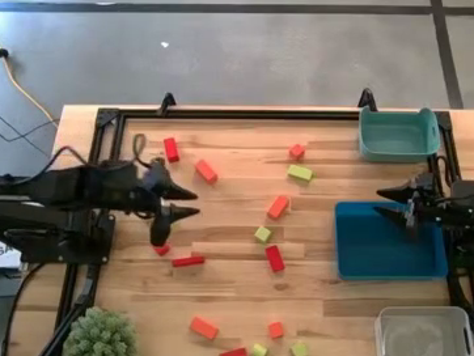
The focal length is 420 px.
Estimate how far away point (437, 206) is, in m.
0.859
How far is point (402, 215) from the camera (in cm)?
86.8
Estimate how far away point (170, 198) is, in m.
0.887
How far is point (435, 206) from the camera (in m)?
0.859
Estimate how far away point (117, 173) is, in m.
0.720
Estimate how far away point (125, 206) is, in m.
0.796
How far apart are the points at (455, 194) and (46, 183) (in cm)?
75.4
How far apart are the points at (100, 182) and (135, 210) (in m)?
0.107
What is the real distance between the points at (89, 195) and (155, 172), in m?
0.122
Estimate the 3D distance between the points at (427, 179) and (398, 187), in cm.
9.8
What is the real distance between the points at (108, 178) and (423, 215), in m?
0.631
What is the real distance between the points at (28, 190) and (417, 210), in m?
0.756
